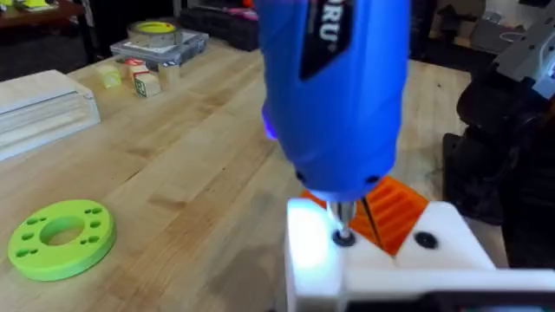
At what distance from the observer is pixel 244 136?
50.0 cm

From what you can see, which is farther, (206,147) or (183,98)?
(183,98)

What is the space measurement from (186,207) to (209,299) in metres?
0.12

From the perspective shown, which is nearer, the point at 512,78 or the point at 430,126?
the point at 512,78

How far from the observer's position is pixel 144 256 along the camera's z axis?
31.6 cm

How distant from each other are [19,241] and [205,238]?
17.0cm

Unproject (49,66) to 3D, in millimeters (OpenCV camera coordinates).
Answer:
(-1827, -753, 2560)

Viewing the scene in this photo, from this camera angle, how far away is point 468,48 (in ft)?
5.54

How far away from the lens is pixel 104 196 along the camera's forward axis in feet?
1.23

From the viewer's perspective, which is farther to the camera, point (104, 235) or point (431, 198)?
point (431, 198)

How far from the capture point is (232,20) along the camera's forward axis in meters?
0.79

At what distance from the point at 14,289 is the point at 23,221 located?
8.4cm

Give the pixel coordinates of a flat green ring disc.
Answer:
(61, 238)

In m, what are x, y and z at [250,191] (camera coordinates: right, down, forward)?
(-0.032, 0.042, 0.403)

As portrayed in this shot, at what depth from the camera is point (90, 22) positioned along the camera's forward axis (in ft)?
8.00

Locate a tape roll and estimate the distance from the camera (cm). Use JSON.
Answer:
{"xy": [157, 34], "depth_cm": 66.4}

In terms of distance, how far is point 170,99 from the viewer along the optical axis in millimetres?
571

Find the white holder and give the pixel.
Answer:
[312, 254]

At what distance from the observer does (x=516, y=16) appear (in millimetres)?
1516

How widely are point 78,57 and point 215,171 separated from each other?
9.702 ft
